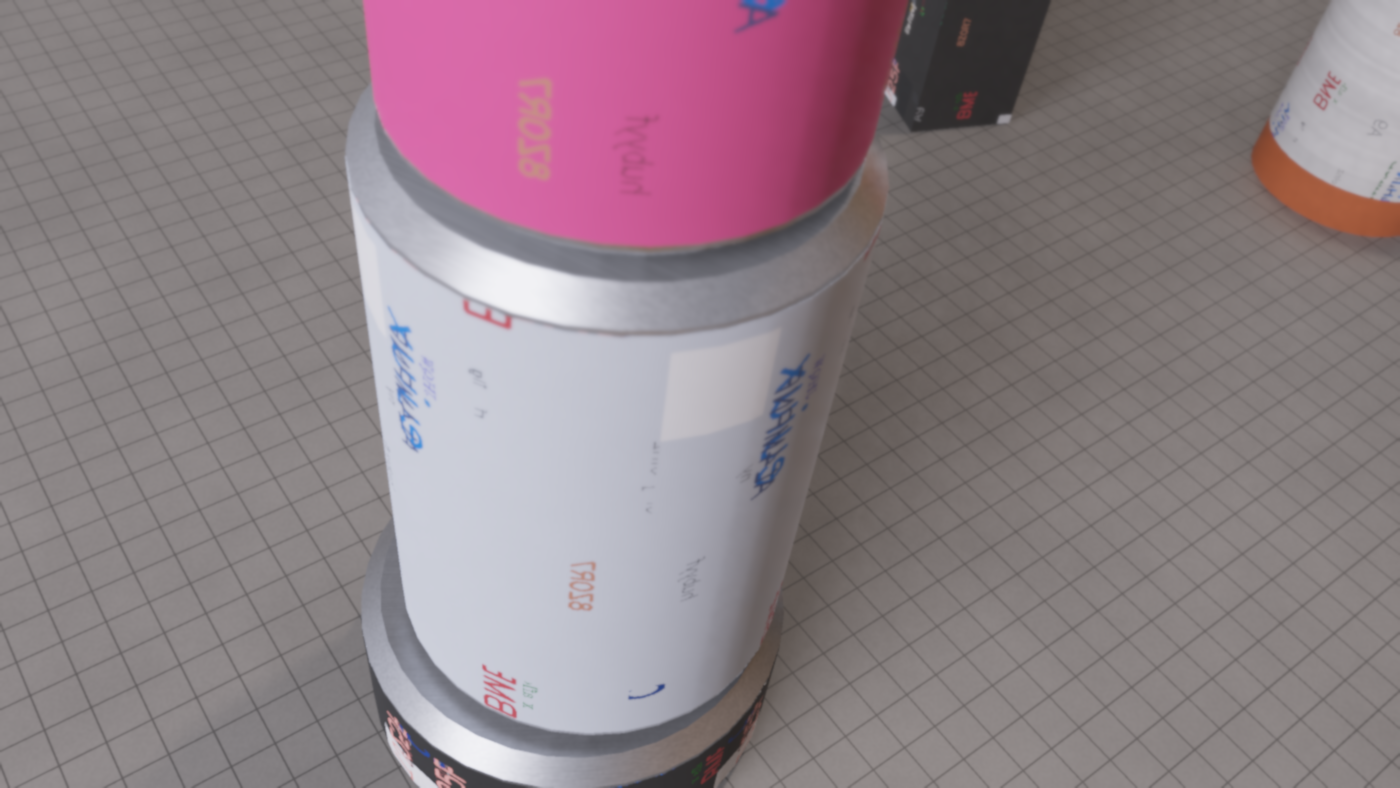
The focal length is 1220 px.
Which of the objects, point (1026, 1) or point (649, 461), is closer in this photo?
point (649, 461)

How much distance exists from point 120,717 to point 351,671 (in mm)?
46

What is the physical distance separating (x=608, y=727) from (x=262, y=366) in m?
0.158

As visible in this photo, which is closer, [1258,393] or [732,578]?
[732,578]

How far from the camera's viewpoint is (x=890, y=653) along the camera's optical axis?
281 mm

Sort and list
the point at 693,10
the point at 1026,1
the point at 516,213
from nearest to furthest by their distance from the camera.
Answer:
the point at 693,10 → the point at 516,213 → the point at 1026,1

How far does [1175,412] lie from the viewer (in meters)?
0.344

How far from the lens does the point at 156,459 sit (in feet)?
0.973

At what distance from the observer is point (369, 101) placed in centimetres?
16.4

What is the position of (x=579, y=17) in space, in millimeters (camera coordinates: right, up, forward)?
(-12, 37, 119)

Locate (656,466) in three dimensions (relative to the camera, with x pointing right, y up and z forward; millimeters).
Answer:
(-6, -10, 163)

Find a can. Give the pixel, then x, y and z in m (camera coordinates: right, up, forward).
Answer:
(597, 439), at (-0.013, -0.006, 0.158)

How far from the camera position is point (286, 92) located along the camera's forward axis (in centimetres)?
40.1

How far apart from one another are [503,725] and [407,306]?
9.8cm

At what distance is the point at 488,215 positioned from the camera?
0.464ft

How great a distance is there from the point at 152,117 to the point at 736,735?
0.279 m

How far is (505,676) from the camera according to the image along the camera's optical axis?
0.682ft

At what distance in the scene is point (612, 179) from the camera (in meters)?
0.133
